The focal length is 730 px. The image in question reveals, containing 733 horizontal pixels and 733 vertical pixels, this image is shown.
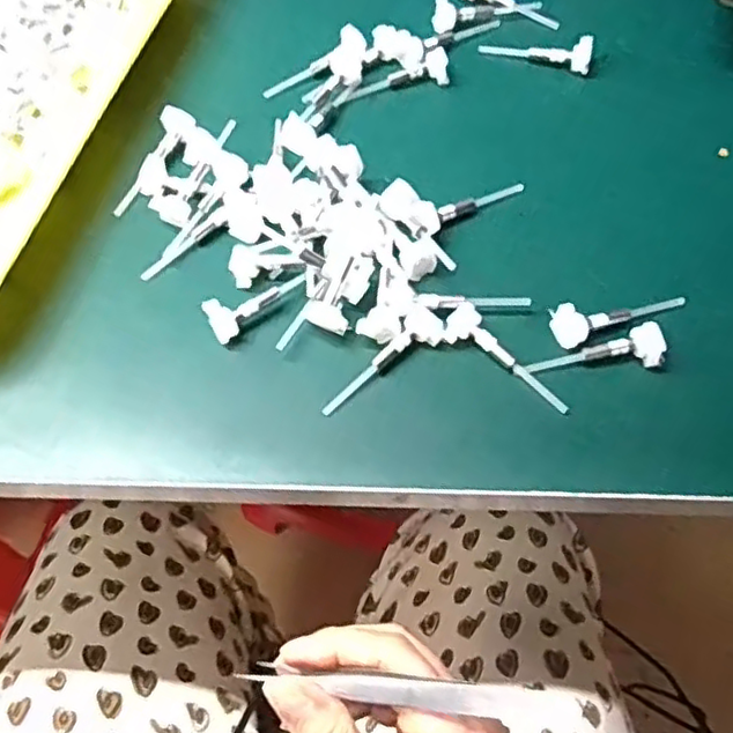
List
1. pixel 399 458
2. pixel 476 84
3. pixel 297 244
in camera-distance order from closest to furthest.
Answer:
pixel 399 458 < pixel 297 244 < pixel 476 84

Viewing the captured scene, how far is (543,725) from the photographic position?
45.3 centimetres

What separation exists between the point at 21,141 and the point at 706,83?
379 millimetres

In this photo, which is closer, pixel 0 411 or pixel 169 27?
pixel 0 411

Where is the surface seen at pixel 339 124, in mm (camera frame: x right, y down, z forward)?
(-15, -132, 406)

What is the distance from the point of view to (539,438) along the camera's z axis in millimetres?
314

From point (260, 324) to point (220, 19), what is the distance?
228 millimetres

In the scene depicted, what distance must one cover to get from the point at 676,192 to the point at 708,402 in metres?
0.128

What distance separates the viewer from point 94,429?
320 millimetres

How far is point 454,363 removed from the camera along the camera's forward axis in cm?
33.4

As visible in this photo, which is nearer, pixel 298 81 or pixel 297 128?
pixel 297 128

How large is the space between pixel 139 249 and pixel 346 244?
0.341 ft

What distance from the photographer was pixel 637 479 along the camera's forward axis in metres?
0.304

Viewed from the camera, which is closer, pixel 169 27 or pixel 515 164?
pixel 515 164

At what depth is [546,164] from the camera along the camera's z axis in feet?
1.312

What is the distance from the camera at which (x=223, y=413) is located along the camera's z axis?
32.5 centimetres

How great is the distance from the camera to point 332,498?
0.309m

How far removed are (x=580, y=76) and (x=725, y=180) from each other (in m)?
0.103

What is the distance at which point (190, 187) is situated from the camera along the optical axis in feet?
1.242

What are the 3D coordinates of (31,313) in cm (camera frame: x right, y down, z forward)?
(-16.1, -2.5, 35.4)

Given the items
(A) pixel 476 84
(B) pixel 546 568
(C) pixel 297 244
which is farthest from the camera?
(B) pixel 546 568

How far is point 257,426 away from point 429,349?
86 millimetres

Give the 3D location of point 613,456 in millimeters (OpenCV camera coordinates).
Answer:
(106, 39, 311)
